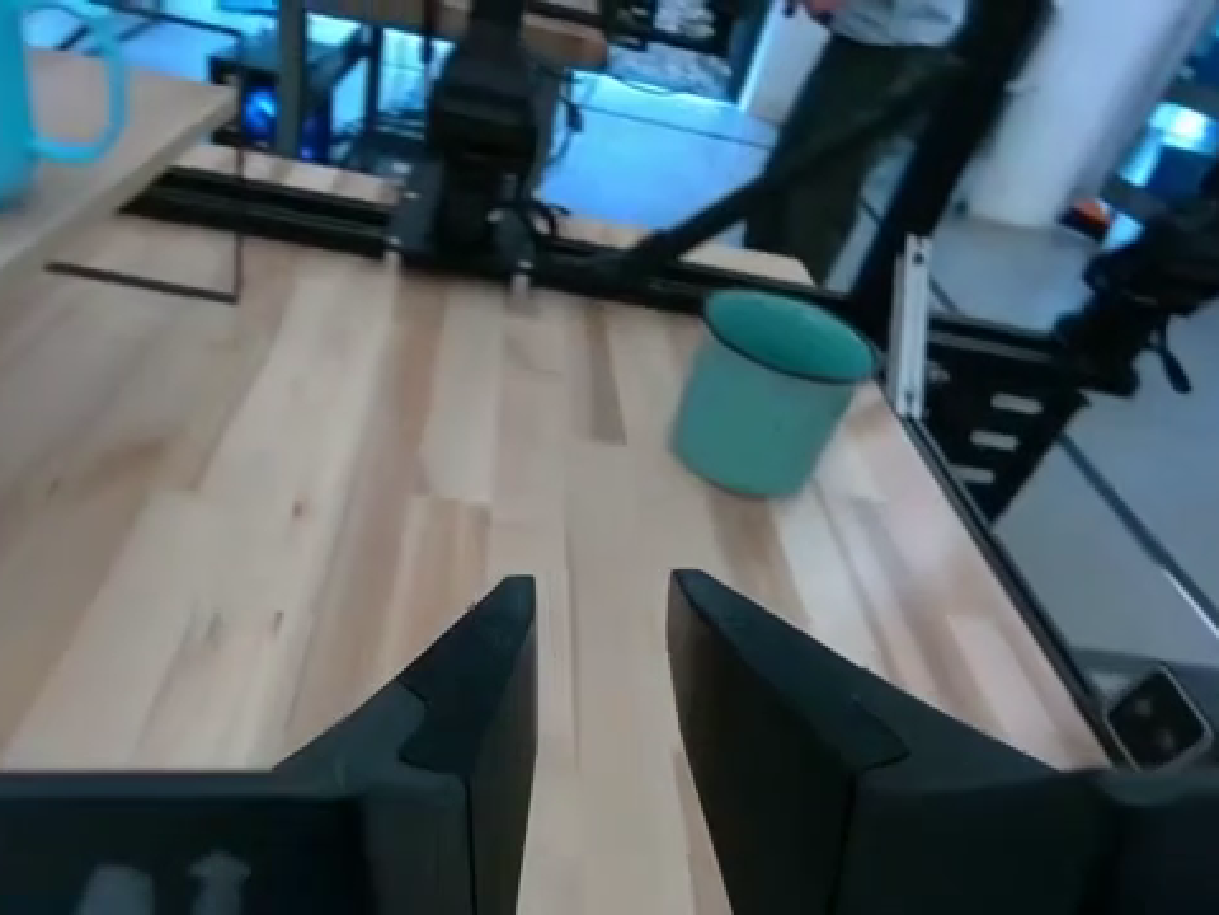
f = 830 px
1. The handle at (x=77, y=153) doesn't move. Which direction in the frame, up or down, does the teal mug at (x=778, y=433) have to travel to reach it?
[A] up
[B] down
[A]
2. The teal mug doesn't move. Which way, right or left, does the handle need to travel in the image to reach it?
[A] left
[B] right
[B]
3. The handle is where the teal mug needs to go. Does it have to move closer to the camera or farther from the camera?
[A] closer
[B] farther
[A]
4. In the robot's view, is the teal mug narrower than 7 centimeters?
[A] No
[B] Yes
[A]
